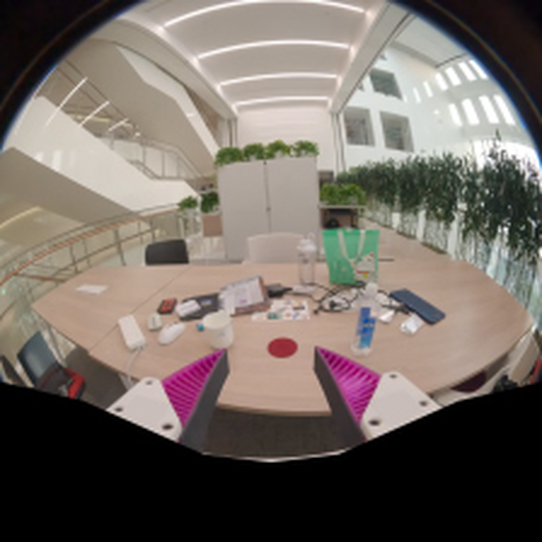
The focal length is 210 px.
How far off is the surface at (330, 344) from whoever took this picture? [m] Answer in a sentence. Measured from the camera, the surface at (330, 344) is 0.60 m away.
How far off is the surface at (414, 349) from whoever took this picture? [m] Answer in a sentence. Measured from the camera, the surface at (414, 349) is 0.50 m away.
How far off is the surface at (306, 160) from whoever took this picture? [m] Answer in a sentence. Measured from the camera, the surface at (306, 160) is 2.87 m away.
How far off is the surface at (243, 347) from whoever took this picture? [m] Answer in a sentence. Measured from the camera, the surface at (243, 347) is 0.62 m away.
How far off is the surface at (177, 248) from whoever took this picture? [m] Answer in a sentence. Measured from the camera, the surface at (177, 248) is 1.82 m away.
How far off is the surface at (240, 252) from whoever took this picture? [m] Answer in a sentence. Measured from the camera, the surface at (240, 252) is 3.48 m away.
